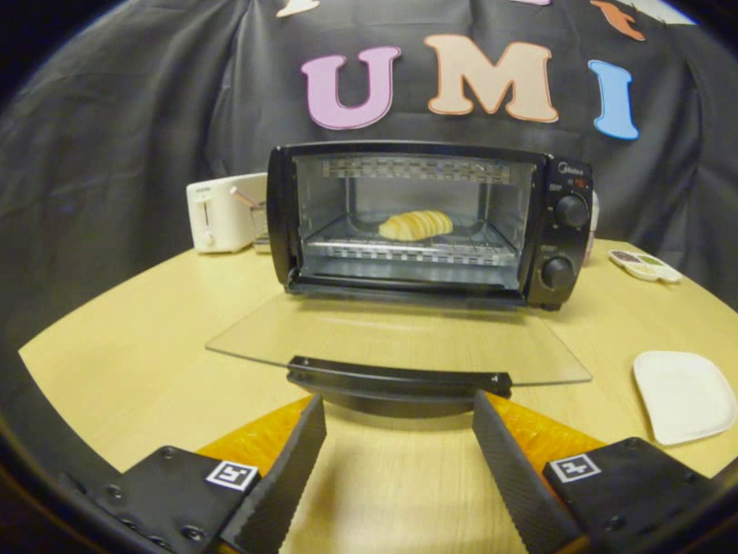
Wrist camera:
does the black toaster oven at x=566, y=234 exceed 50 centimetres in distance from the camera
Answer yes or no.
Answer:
No.
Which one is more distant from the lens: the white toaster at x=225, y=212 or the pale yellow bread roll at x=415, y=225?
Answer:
The white toaster.
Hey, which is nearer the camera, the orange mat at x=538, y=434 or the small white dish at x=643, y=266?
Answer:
The orange mat.
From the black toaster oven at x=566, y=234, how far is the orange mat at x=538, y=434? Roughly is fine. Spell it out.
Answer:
Twenty-five centimetres.
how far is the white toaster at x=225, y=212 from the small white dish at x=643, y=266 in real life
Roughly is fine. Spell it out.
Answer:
Eighty-five centimetres.
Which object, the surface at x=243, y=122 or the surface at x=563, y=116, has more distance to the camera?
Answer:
The surface at x=243, y=122.
